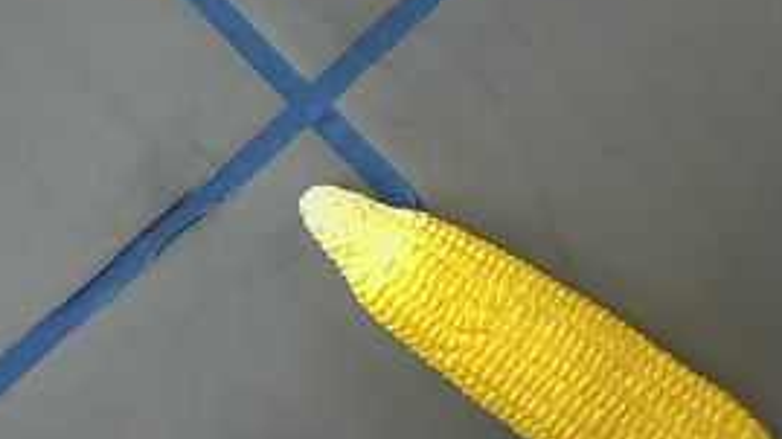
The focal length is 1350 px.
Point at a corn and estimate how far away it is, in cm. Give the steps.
Pixel: (536, 353)
Endpoints: (488, 409), (571, 290)
Size in pixels = sqrt((571 - 488)^2 + (409 - 290)^2) = 145 px
Real size: about 4.8 cm
Depth = focal length * real size / size in pixels = 1350 * 4.8 / 145 = 44.7 cm
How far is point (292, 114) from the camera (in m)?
0.477
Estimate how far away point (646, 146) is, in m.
0.485
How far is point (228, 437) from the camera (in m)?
0.475
